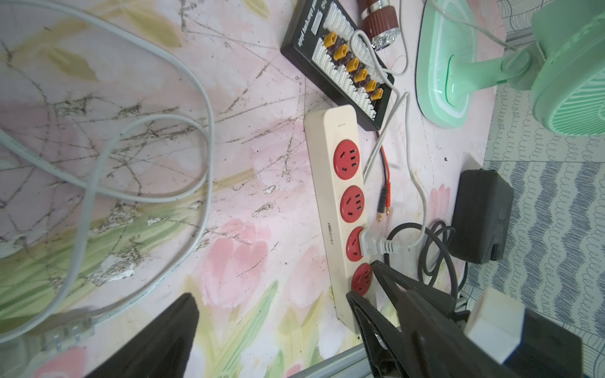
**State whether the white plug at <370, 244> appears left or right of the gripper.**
Right

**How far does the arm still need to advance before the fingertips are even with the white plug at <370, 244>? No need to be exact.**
Around 12 centimeters

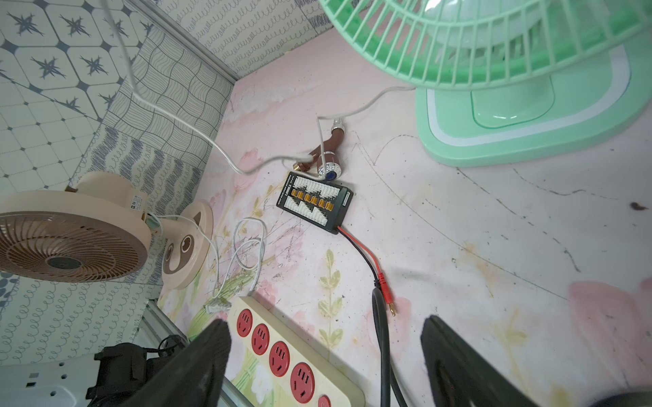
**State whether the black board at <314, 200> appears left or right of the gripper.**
Left

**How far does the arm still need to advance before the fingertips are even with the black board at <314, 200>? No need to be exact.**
Around 27 centimeters

